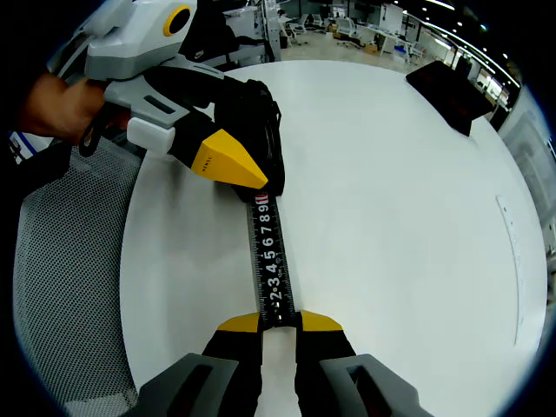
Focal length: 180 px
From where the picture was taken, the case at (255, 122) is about 12.2 cm away.
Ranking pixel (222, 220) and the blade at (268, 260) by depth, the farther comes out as pixel (222, 220).
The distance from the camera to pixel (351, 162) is 17.8 cm.
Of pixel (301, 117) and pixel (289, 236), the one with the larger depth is pixel (301, 117).
